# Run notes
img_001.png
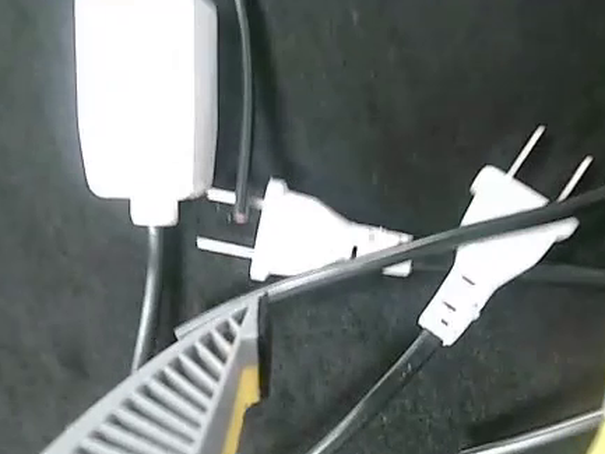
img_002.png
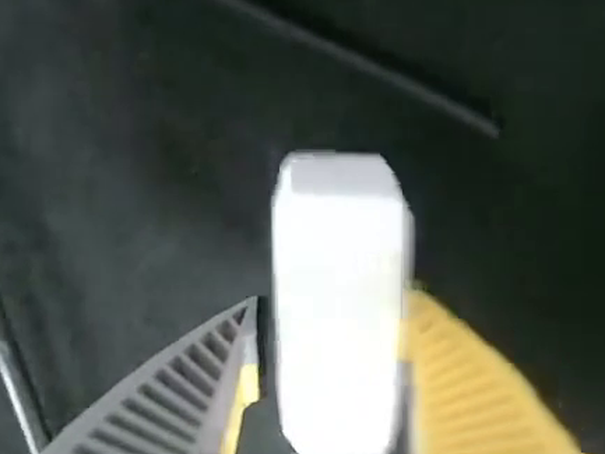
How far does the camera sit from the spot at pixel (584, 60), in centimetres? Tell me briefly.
The spot at pixel (584, 60) sits 11.7 cm from the camera.
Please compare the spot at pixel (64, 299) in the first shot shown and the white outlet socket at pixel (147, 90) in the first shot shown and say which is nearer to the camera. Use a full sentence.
Checking the spot at pixel (64, 299) in the first shot shown against the white outlet socket at pixel (147, 90) in the first shot shown, the one with less depth is the white outlet socket at pixel (147, 90) in the first shot shown.
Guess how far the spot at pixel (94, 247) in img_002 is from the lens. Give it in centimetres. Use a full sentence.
The range from the camera to the spot at pixel (94, 247) in img_002 is 13.6 cm.
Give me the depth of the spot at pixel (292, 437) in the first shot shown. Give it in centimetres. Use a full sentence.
In camera coordinates, the spot at pixel (292, 437) in the first shot shown has a depth of 16.9 cm.
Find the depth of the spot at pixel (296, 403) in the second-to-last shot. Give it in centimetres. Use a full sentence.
The spot at pixel (296, 403) in the second-to-last shot sits 16.8 cm from the camera.
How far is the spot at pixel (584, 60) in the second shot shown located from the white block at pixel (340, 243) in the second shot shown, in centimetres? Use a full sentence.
Taking depth into account, the spot at pixel (584, 60) in the second shot shown and the white block at pixel (340, 243) in the second shot shown are 5.7 cm apart.
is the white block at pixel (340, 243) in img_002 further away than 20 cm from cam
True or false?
False.
